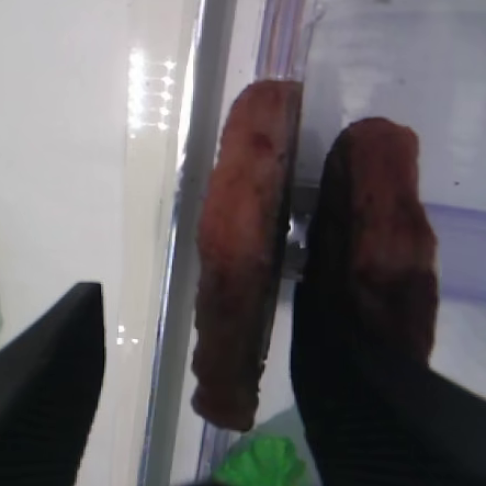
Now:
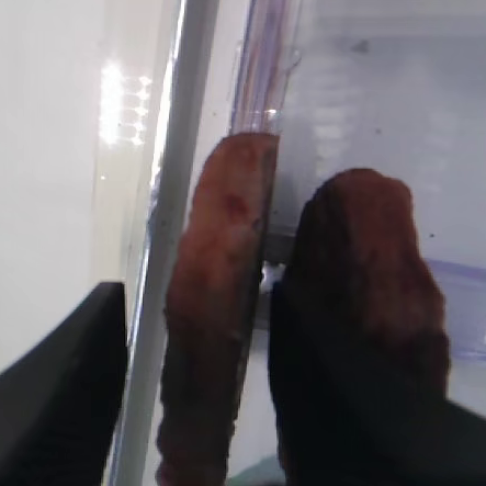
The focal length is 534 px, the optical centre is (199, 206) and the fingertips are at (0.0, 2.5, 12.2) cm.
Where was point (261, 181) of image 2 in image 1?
[286, 121]
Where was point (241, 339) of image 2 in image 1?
[269, 263]
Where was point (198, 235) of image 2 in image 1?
[226, 169]
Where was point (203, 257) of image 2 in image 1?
[232, 189]
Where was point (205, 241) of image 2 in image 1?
[233, 175]
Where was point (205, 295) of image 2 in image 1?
[234, 223]
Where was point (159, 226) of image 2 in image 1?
[188, 181]
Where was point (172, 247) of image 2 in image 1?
[200, 201]
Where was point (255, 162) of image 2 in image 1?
[279, 104]
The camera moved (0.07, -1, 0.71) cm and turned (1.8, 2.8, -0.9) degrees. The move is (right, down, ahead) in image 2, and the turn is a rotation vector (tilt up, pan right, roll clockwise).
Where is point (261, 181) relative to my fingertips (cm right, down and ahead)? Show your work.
Same point in image 1: (286, 121)
Lens distortion: small
Without the rotation = (286, 121) rotated by (-1.8, -2.8, 0.9) degrees = (260, 140)
Parallax in y = 140 - 181 = -41 px
Pixels from centre = 140 - 206 = -66 px
Depth = (focal length × move down - pixels from centre × move ahead) / parallax = (534 × (-1) - (-66) × 0.71) / (-41) = (-534 - (-46.86)) / (-41) = -487.14 / (-41) = 11.9 cm
Right of the camera = (x - centre x) × depth / focal length = (261 - 199) × 11.9 / 534 = 1.4 cm
Down from the camera = (y - centre y) × depth / focal length = (181 - 206) × 11.9 / 534 = -0.6 cm
From the fingertips = (right, down, depth) - fingertips = (1.4, -0.6, 11.9) - (0.0, 2.5, 12.2) = (1.4, -3.1, -0.3) cm
Between the fingers? no
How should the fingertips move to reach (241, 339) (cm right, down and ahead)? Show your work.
Same point in image 1: (269, 263)
Lens distortion: small
Without the rotation = (269, 263) rotated by (-1.8, -2.8, 0.9) degrees = (242, 281)
Parallax in y = 281 - 339 = -58 px
Pixels from centre = 281 - 206 = 75 px
Depth = (focal length × move down - pixels from centre × move ahead) / parallax = (534 × (-1) - 75 × 0.71) / (-58) = (-534 - 53.25) / (-58) = -587.25 / (-58) = 10.1 cm
Right of the camera = (x - centre x) × depth / focal length = (241 - 199) × 10.1 / 534 = 0.8 cm
Down from the camera = (y - centre y) × depth / focal length = (339 - 206) × 10.1 / 534 = 2.5 cm
From the fingertips = (right, down, depth) - fingertips = (0.8, 2.5, 10.1) - (0.0, 2.5, 12.2) = (0.8, 0.0, -2.1) cm
Between the fingers? yes
